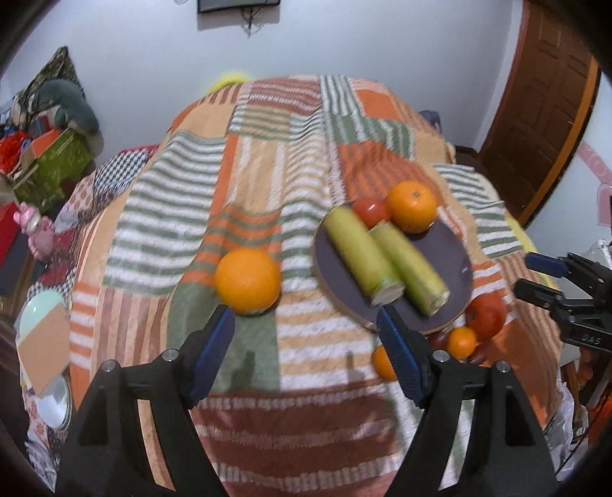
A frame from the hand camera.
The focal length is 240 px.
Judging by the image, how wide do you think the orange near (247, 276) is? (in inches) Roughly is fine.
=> Roughly 2 in
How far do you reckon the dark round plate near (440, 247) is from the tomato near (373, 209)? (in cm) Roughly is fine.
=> Roughly 10 cm
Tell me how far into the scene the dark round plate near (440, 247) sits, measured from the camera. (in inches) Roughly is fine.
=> Roughly 10 in
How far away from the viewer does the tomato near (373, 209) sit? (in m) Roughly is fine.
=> Roughly 0.26 m
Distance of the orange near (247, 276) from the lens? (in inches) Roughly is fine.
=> Roughly 8 in
